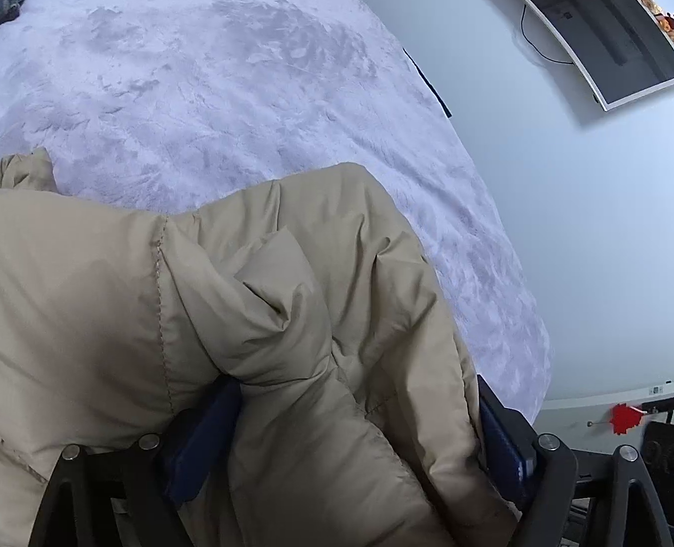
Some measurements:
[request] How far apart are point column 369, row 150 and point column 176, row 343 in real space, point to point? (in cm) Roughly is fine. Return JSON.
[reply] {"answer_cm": 33}
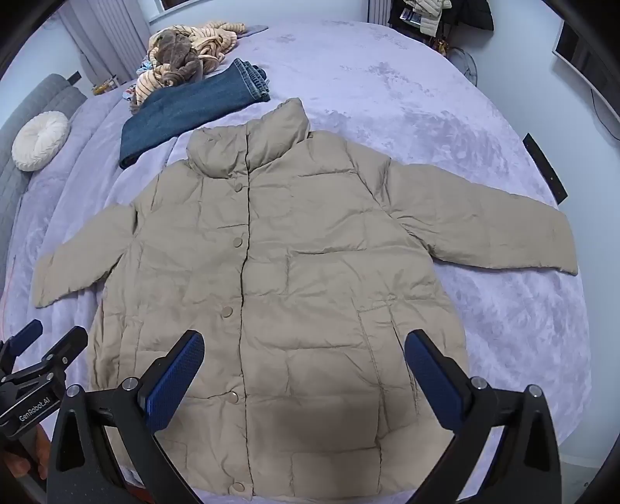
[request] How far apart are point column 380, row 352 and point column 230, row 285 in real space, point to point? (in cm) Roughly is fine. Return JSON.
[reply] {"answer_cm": 20}
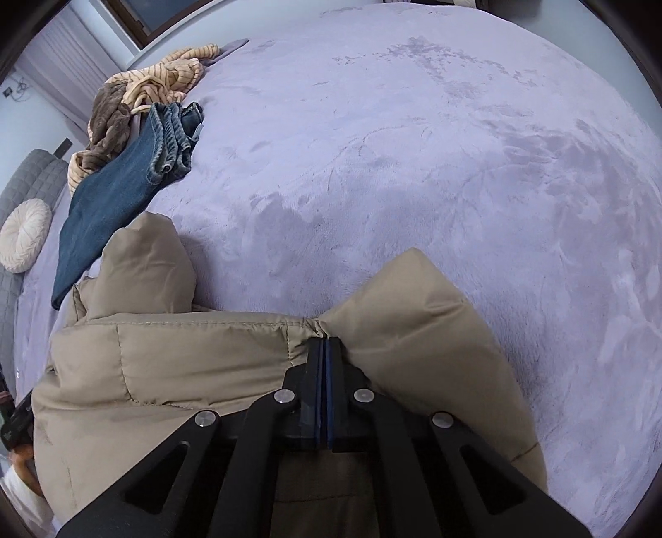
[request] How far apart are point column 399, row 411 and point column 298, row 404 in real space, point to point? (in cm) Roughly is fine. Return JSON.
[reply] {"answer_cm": 3}
